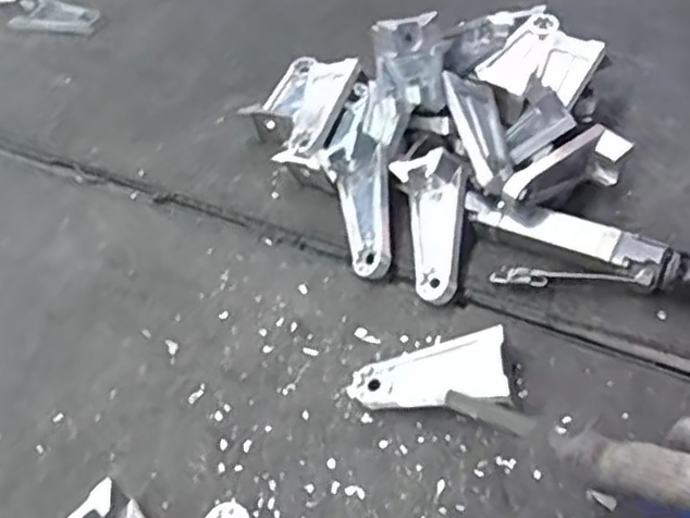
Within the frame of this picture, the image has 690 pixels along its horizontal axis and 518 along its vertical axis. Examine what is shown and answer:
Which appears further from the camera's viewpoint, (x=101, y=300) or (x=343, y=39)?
(x=343, y=39)

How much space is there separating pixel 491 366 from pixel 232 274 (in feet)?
0.660

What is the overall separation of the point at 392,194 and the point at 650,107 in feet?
0.707

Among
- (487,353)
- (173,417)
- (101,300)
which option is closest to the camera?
(487,353)

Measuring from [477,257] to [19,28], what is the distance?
53.7cm

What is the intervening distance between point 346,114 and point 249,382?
224mm

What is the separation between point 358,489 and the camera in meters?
0.448

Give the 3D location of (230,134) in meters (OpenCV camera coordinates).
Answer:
(-0.092, -0.102, 0.640)

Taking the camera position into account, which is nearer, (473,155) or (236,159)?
(473,155)

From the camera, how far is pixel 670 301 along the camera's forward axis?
1.532ft

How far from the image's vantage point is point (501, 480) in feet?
1.431

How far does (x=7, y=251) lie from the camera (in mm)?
606

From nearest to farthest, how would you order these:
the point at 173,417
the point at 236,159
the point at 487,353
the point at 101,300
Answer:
the point at 487,353 → the point at 173,417 → the point at 101,300 → the point at 236,159

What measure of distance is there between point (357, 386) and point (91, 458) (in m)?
0.163

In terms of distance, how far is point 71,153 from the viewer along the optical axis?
655mm

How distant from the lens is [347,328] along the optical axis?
512 millimetres

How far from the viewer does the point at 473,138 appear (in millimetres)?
506

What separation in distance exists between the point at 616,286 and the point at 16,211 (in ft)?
1.484

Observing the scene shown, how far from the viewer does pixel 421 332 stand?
19.65 inches

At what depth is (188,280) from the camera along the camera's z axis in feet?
1.833

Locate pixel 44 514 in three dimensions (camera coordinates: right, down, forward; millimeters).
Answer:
(-170, 145, 475)

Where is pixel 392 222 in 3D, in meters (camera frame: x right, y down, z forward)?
(0.034, -0.026, 0.542)

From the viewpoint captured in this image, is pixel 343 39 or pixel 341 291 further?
pixel 343 39
